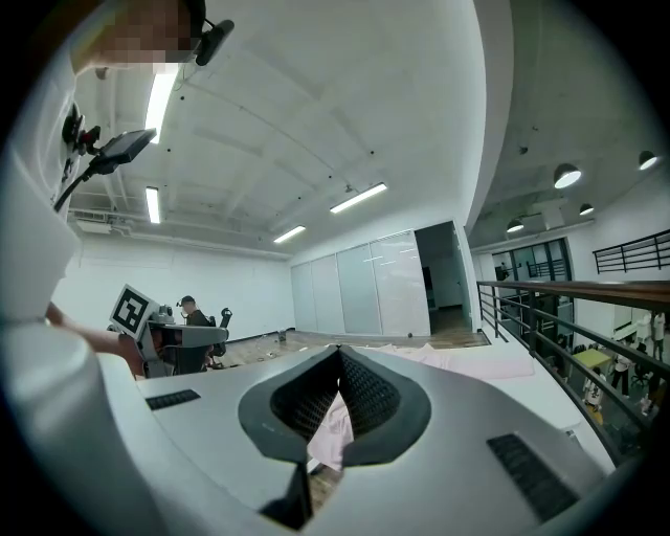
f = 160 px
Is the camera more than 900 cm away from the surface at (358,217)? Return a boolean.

false

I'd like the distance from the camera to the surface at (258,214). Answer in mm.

approximately 4320 mm

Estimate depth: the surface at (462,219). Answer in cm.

approximately 268.5 cm

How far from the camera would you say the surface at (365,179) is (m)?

approximately 3.366 m

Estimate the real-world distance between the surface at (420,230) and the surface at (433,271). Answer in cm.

approximately 292.4 cm

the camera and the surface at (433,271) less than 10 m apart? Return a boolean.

true

